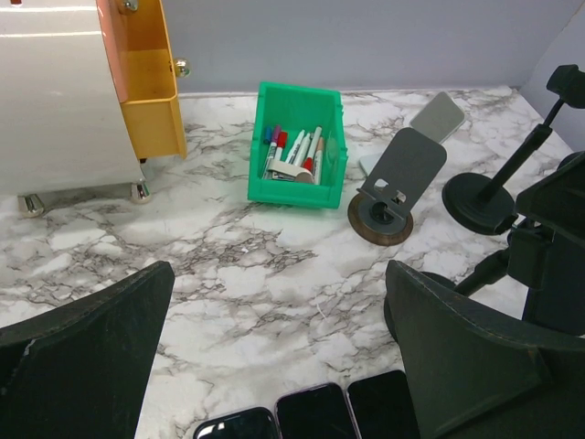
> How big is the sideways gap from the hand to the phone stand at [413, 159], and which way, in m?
From here, 0.148 meters right.
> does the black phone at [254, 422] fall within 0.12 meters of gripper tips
nope
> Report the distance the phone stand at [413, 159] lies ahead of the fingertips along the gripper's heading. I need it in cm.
25.2 centimeters along the approach axis.
